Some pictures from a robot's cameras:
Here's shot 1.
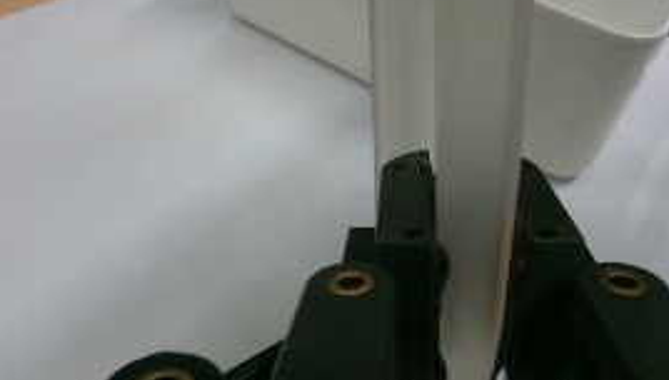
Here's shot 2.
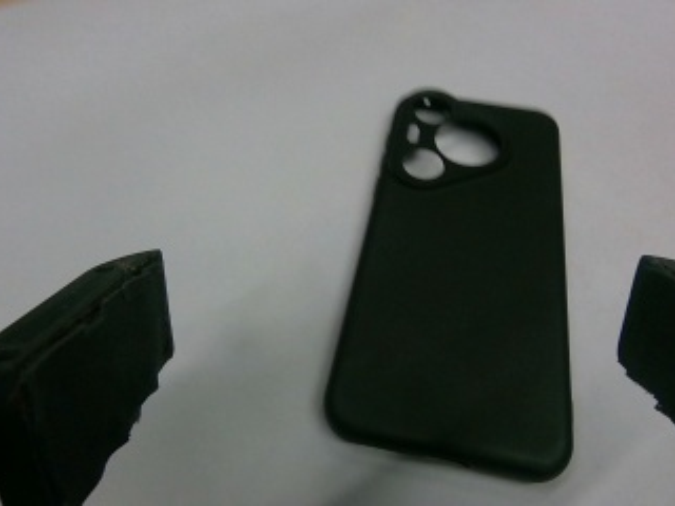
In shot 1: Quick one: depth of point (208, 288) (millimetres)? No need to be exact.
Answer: 234
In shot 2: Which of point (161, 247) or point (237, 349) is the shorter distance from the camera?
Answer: point (237, 349)
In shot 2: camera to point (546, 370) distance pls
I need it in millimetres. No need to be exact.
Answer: 146
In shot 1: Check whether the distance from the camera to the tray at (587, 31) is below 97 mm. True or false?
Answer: false
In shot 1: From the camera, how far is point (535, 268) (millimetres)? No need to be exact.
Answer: 76
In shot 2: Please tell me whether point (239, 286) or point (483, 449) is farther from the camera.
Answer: point (239, 286)
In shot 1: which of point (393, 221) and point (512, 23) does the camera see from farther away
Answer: point (393, 221)
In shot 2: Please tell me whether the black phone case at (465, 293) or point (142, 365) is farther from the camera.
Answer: black phone case at (465, 293)
